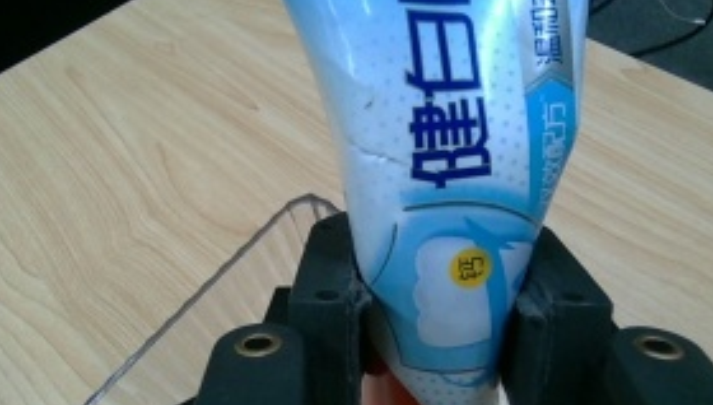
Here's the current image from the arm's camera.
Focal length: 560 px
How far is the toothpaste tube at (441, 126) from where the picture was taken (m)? 0.07
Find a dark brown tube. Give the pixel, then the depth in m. dark brown tube not found
